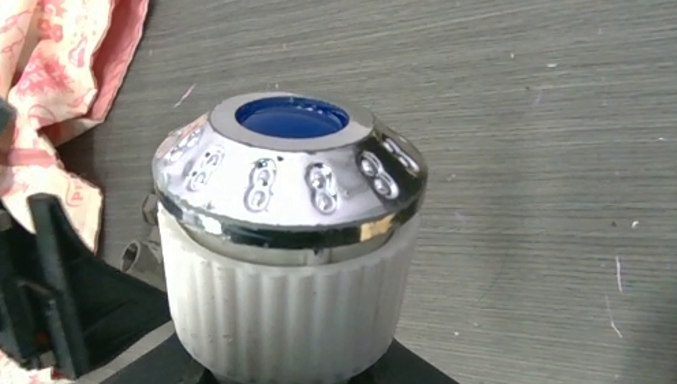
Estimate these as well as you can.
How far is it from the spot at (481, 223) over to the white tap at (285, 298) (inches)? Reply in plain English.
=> In the real scene, the spot at (481, 223) and the white tap at (285, 298) are separated by 10.2 in, point to point.
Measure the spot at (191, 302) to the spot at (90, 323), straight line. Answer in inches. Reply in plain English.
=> In the real scene, the spot at (191, 302) and the spot at (90, 323) are separated by 10.4 in, point to point.
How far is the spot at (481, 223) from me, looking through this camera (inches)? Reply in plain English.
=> As far as I can tell, the spot at (481, 223) is 12.8 in from the camera.
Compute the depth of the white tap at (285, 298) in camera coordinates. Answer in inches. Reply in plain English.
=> The white tap at (285, 298) is at a depth of 3.1 in.
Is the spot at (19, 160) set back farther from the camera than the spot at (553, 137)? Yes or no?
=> Yes
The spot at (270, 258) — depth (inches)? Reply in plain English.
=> From the viewpoint of this photo, the spot at (270, 258) is 3.0 in away.
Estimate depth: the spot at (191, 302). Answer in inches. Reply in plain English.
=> The spot at (191, 302) is at a depth of 3.4 in.
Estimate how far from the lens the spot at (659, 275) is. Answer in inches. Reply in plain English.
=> The distance between the camera and the spot at (659, 275) comes out to 11.1 in.
